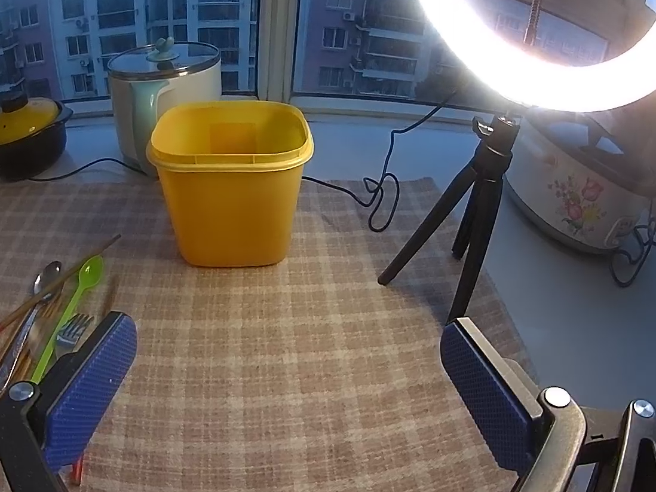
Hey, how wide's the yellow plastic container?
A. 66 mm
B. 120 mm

B.

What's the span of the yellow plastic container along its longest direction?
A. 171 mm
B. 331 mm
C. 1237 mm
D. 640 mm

A.

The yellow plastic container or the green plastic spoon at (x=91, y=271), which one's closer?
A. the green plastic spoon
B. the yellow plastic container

B.

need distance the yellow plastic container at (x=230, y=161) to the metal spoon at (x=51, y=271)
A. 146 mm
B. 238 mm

B.

